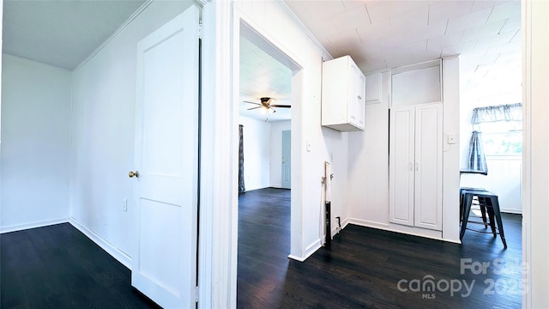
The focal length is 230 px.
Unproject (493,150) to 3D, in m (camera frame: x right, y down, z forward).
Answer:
(4.33, -0.08, 4.49)

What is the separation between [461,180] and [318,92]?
4.13 meters

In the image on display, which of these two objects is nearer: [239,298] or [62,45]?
[239,298]

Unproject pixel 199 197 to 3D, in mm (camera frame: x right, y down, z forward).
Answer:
(-488, 282, 1477)

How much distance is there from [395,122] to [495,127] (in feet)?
9.42

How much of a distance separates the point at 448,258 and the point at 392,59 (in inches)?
97.3

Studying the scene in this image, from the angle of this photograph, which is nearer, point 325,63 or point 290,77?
point 325,63

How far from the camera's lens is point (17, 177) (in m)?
3.13

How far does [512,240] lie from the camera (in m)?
2.88

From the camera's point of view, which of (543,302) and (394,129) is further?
(394,129)

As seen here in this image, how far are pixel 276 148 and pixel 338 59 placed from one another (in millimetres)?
5259

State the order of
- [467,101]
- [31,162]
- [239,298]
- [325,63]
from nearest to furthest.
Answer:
[239,298] < [325,63] < [31,162] < [467,101]

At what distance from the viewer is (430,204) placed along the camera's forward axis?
3.04 metres

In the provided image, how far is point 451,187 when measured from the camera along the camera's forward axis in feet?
9.55

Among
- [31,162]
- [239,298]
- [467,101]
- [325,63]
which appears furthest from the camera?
[467,101]

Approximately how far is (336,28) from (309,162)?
1.42 meters

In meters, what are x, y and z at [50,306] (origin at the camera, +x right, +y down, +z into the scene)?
(-1.62, 1.10, 1.64)

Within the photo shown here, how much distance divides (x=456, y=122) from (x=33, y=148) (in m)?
5.76

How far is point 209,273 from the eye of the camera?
4.65 ft

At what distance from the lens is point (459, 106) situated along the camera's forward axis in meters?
2.87

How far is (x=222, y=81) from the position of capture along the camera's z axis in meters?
1.44

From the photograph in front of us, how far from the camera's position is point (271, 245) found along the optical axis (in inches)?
106

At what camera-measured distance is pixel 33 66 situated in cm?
321
